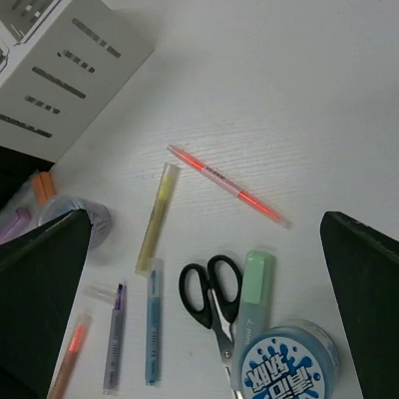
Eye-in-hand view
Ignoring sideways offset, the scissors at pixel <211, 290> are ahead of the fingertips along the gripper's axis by 3 inches.
